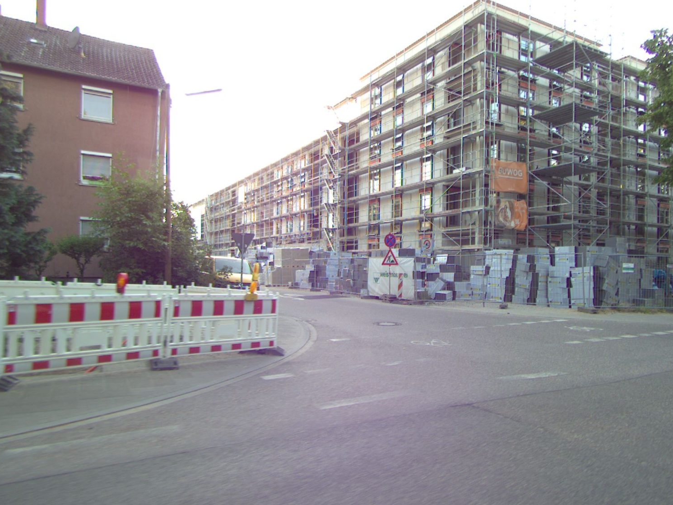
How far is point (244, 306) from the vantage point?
25.9ft

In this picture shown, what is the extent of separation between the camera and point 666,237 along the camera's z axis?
36275 mm

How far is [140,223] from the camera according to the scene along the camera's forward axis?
47.8 feet

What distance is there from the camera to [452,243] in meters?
25.7

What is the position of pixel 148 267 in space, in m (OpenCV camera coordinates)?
(-6.57, 0.49, 15.16)

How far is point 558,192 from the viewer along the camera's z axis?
96.6ft

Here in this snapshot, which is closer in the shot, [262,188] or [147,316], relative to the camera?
[147,316]

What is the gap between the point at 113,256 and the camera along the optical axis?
16110 millimetres

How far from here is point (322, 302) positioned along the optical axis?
1784 cm

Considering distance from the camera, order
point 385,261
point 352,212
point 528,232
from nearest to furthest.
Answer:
1. point 385,261
2. point 528,232
3. point 352,212

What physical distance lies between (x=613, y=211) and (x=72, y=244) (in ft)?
114

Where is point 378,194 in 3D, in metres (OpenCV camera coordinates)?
(3.15, -4.17, 33.91)

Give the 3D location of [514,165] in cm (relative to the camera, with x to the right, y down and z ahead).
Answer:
(997, -470, 2571)

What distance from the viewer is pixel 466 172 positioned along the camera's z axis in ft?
84.7

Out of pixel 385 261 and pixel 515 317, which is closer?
pixel 515 317

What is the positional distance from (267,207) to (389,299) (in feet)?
126

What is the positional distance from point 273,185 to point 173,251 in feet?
122

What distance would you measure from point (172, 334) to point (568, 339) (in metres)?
8.36

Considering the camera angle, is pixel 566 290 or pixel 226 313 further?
pixel 566 290

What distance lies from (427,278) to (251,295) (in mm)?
15414

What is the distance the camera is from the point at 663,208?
36.0m

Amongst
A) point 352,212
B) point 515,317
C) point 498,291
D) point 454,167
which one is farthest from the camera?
point 352,212

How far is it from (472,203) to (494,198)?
1332 millimetres
